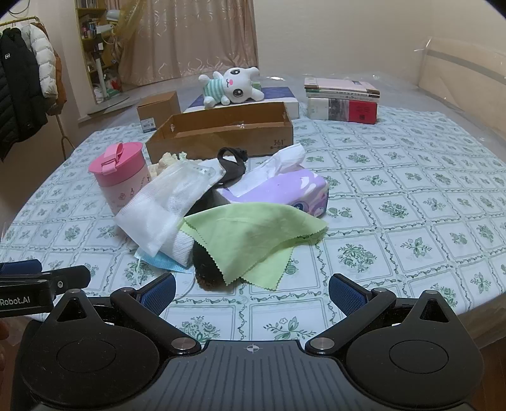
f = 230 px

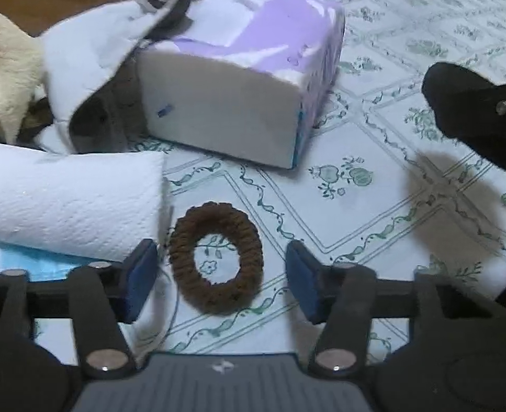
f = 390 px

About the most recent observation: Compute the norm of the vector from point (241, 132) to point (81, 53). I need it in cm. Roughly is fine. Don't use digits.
Eleven centimetres.
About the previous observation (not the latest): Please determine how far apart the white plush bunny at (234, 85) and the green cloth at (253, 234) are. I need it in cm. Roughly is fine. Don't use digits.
Fifty-four centimetres.
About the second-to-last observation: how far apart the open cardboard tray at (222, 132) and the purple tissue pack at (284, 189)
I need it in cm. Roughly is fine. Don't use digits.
Twenty-five centimetres.
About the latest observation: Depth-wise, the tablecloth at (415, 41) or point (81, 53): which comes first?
Point (81, 53).
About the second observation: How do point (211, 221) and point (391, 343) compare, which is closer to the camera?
Point (391, 343).
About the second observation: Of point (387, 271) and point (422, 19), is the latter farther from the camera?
Yes.
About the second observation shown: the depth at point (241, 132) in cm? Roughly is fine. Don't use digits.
Twenty-one centimetres.
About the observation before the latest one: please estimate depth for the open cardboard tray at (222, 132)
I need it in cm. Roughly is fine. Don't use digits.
Forty-seven centimetres.
